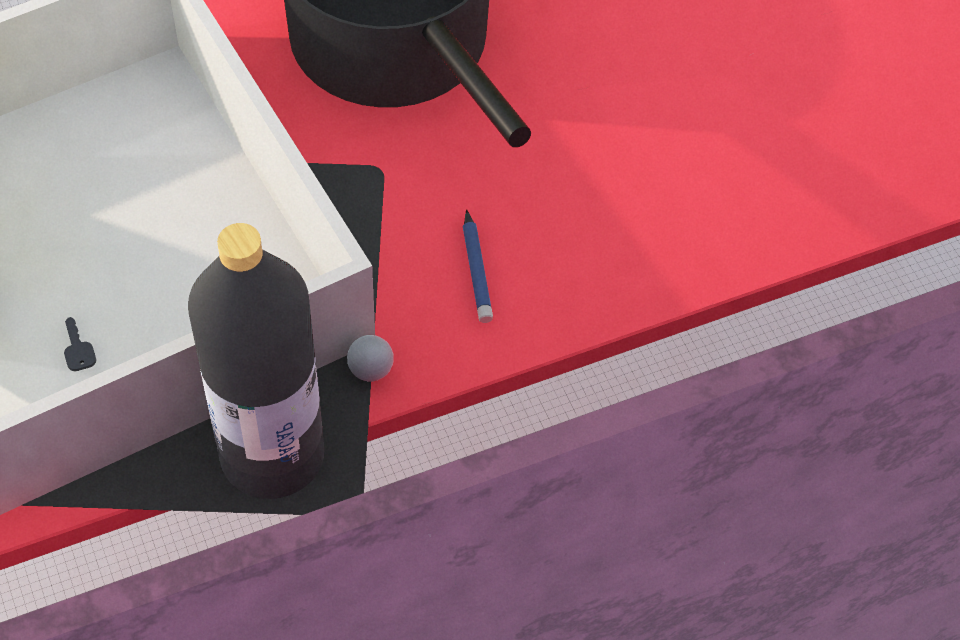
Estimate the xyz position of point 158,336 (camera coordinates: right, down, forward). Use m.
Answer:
(-0.280, 0.014, 1.528)

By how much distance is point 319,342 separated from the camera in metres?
1.486

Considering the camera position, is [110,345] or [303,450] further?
[110,345]

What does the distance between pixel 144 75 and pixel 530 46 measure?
0.375 m

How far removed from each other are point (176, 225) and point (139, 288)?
0.074m

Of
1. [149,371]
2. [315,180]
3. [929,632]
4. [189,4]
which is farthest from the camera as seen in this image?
[929,632]

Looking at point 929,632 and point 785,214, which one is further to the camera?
point 929,632

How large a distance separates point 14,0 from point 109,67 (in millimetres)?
1322

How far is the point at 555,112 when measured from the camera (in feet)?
5.502

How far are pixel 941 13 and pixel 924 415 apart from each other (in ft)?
2.035

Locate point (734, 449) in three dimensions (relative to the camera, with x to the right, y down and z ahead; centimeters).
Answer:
(17.3, 8.8, 119.3)

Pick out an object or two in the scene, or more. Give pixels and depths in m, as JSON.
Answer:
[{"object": "marker", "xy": [477, 270], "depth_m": 1.563}, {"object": "key", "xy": [78, 349], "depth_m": 1.515}]

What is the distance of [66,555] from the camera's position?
7.791 feet

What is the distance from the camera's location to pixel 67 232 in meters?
1.584

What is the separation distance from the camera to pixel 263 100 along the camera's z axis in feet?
4.993

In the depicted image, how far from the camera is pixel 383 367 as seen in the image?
1489mm

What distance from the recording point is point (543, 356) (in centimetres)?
153.2

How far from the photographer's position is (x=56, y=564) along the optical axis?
7.766ft
